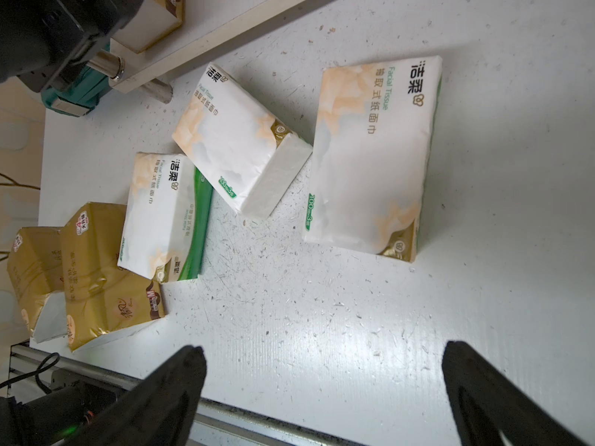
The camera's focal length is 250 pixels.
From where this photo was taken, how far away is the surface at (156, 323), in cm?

It's 36.7 cm away.

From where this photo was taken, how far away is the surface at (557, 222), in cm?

It's 16.7 cm away.

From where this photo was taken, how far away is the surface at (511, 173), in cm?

It's 18.2 cm away.

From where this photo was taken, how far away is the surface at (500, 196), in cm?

It's 18.4 cm away.

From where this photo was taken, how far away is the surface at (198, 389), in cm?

It's 10.3 cm away.

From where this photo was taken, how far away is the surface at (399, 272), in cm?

It's 21.7 cm away.

